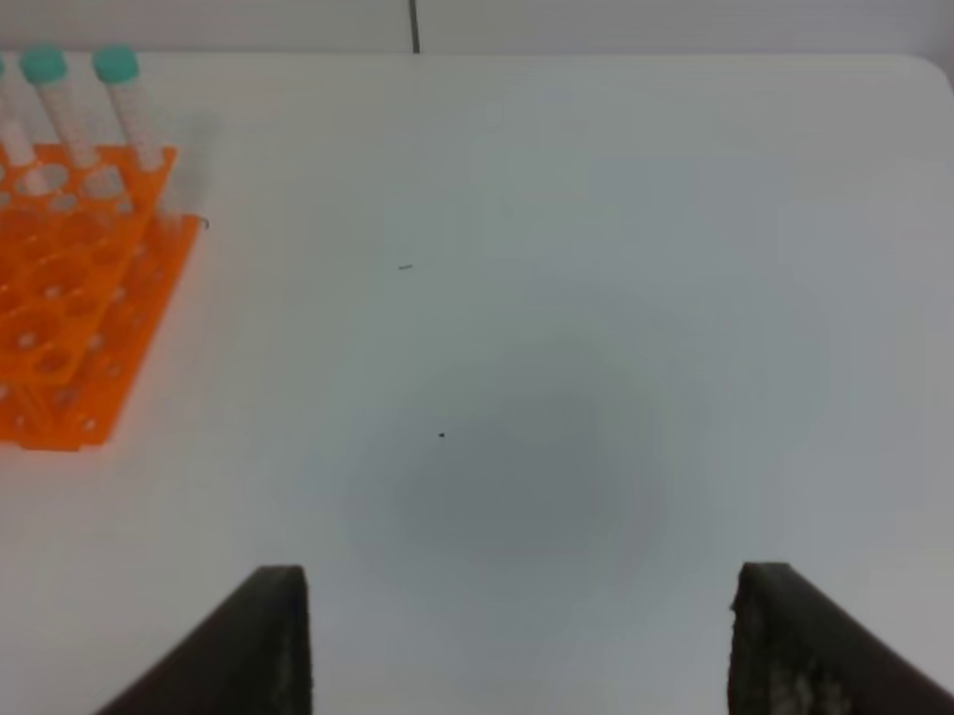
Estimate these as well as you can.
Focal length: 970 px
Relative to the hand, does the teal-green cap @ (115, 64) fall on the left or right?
Left
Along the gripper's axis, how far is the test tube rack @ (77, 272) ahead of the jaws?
352 mm
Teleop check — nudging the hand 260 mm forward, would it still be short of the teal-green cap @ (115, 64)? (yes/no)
Yes
